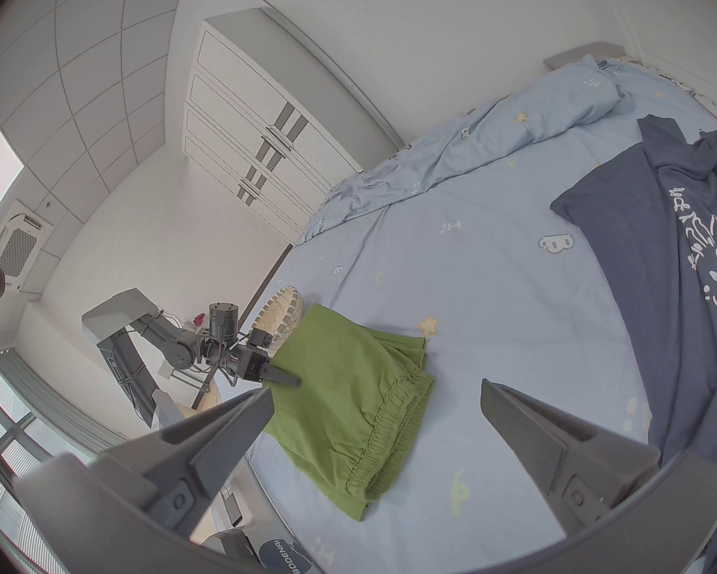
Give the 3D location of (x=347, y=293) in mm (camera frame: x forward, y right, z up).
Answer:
(605, -29, -16)

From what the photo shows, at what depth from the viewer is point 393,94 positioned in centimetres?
125.1

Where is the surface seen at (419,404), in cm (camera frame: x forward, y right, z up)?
(27.1, 7.9, -15.4)

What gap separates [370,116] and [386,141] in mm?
227

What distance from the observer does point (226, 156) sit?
1.740m

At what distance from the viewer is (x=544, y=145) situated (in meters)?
0.369

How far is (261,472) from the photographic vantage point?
1.317ft

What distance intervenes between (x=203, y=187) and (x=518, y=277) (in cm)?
408.5

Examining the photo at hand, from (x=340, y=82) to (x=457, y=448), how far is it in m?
2.024

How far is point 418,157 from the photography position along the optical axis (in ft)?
2.334

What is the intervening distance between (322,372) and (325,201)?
1220mm

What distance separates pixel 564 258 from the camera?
235mm

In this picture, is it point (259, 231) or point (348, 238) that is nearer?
point (348, 238)

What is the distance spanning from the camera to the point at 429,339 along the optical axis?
336 millimetres

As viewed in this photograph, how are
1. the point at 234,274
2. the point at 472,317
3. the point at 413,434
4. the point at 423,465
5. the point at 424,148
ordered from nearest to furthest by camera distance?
1. the point at 423,465
2. the point at 413,434
3. the point at 472,317
4. the point at 424,148
5. the point at 234,274

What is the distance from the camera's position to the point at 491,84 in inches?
36.06

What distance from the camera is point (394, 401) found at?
0.257 metres

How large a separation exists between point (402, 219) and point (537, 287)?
44.9cm

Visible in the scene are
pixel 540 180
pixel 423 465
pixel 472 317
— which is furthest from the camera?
pixel 540 180

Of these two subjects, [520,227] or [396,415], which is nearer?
[396,415]

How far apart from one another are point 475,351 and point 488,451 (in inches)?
4.96

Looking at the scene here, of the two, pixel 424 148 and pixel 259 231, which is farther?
pixel 259 231

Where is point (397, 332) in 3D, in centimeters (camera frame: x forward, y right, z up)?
(39.2, 7.0, -8.2)
